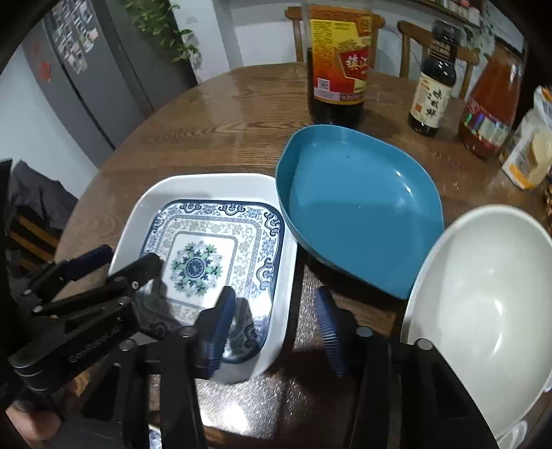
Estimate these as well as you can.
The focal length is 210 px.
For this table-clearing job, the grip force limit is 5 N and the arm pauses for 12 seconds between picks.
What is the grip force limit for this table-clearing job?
5 N
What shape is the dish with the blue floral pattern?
It is square with rounded corners.
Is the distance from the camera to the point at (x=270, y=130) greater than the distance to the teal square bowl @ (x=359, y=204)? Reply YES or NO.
YES
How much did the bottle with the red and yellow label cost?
Can't tell from the photo.
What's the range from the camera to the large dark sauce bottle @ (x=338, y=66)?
around 13.5 centimeters
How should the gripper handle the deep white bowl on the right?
Hold it gently by the rim and keep it clear of the dishes beside it.
